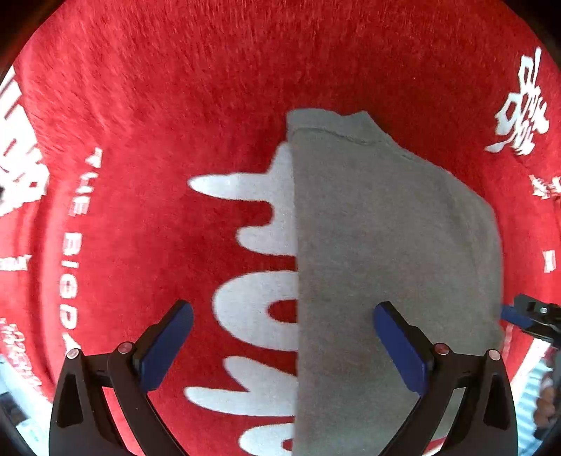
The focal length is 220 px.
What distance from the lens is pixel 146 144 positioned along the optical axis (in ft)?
0.613

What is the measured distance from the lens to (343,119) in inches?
6.82

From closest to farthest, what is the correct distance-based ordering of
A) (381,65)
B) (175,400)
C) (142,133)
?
1. (381,65)
2. (175,400)
3. (142,133)

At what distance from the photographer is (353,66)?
0.421 feet

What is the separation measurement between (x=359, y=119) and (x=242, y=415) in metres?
0.292

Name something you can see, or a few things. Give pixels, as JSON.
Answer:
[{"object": "small grey garment", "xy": [386, 253]}]

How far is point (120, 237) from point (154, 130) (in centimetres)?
11.8

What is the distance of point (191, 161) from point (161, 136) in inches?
2.06

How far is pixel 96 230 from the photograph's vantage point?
17.6cm

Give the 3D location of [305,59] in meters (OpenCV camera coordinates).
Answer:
(0.019, -0.142, 0.126)

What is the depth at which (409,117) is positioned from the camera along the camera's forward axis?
168 mm

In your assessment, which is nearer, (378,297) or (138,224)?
(378,297)

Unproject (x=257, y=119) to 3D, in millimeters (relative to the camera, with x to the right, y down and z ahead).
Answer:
(-23, -114, 181)

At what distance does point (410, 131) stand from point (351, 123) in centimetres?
7.4

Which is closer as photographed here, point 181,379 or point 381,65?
point 381,65

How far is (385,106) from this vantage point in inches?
6.38

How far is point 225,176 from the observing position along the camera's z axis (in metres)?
0.188

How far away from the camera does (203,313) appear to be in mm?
163
